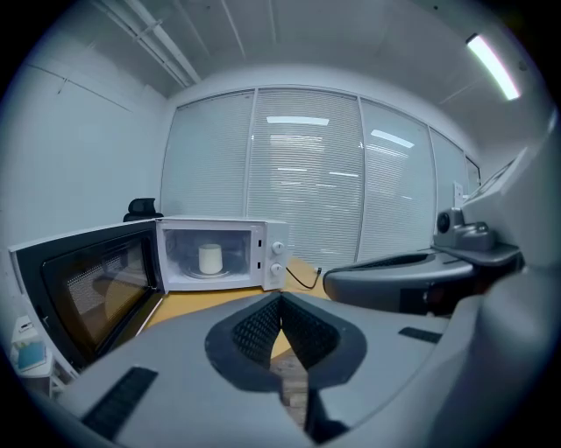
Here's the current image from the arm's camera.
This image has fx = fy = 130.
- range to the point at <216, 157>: 119.5 centimetres
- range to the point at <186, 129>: 118.1 centimetres
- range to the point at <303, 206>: 118.0 centimetres
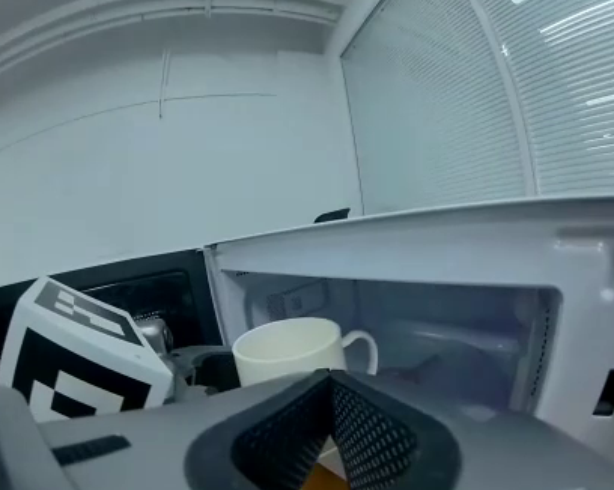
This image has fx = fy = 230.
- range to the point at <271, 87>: 173.9 centimetres
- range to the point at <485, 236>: 7.2 centimetres
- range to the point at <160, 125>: 150.9 centimetres
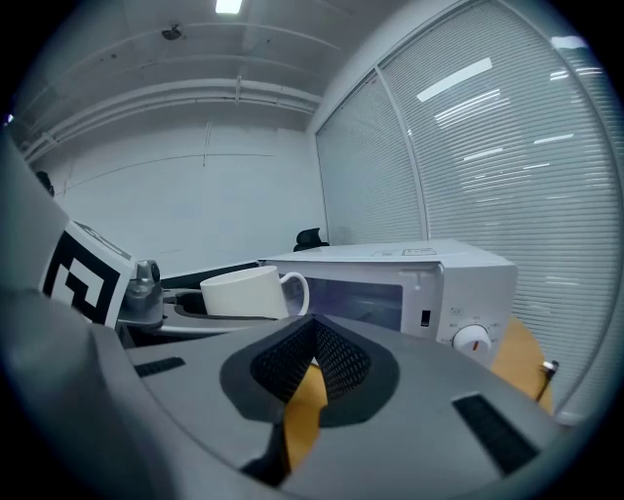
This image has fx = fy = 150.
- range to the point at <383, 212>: 104.9 centimetres
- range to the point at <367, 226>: 122.3 centimetres
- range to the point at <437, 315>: 13.1 centimetres
